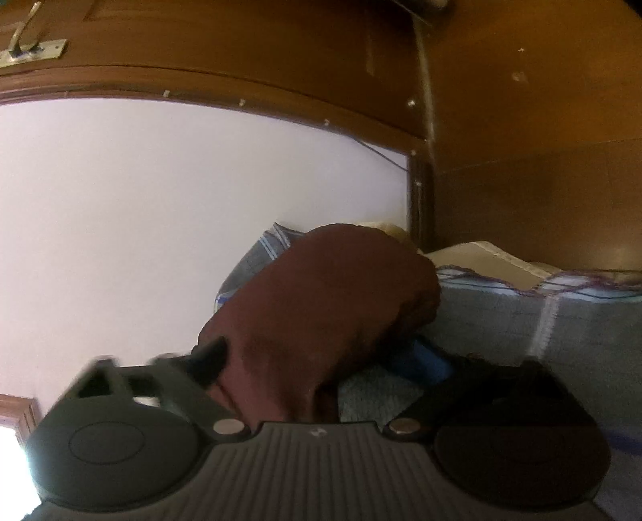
From where the picture was taken, point (100, 235) is about 39 cm away.
Judging by eye, point (252, 108) is 49 cm from the camera.
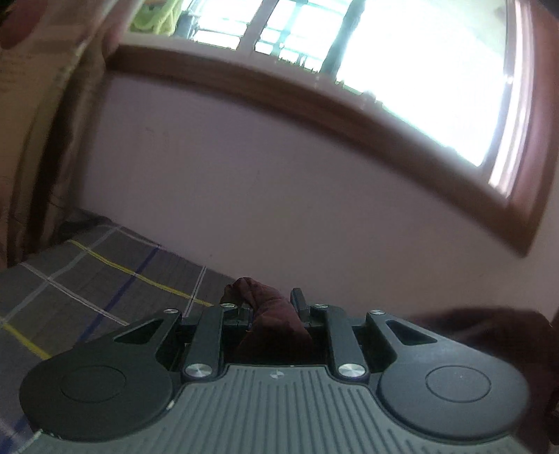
From where the picture was taken, point (103, 116) is about 42 cm away.
Judging by eye, point (100, 308) is 29 cm from the camera.
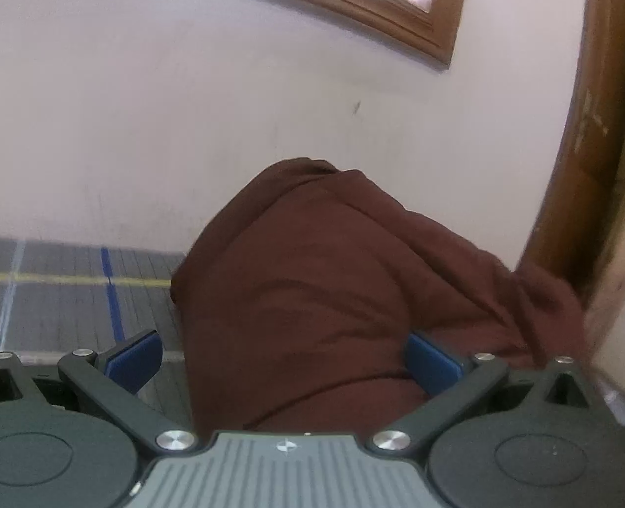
From where the picture was taken, point (60, 21) is about 27 cm away.
Judging by eye, point (270, 89) is 43 cm from the camera.
